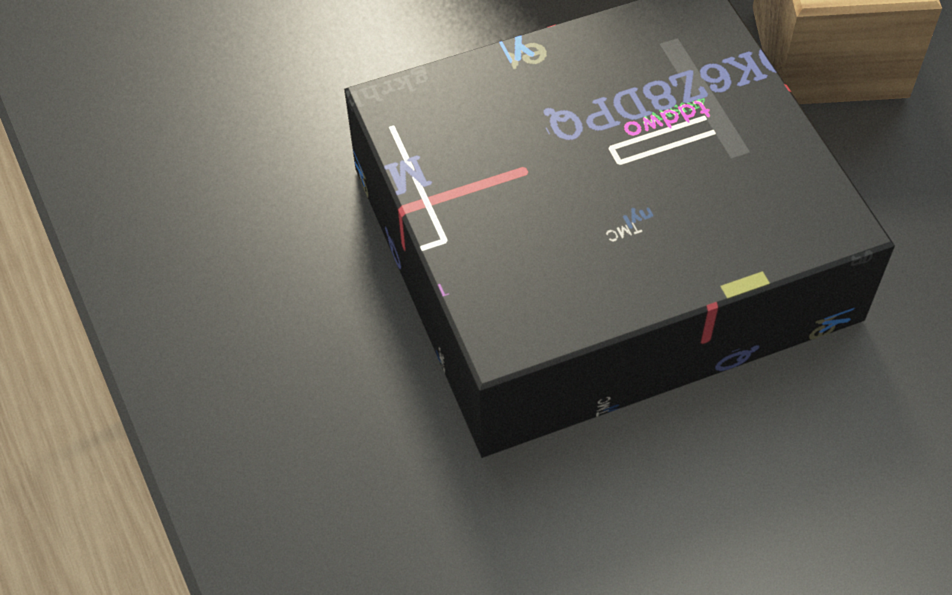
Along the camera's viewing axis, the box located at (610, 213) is 11 inches out.
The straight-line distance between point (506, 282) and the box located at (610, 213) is 1 inch.
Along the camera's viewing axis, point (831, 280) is 11 inches out.
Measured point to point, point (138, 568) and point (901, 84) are 38 inches apart.
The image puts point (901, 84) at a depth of 13 inches.
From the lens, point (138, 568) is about 46 inches away.
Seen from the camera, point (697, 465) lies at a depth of 11 inches.
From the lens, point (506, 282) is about 10 inches away.
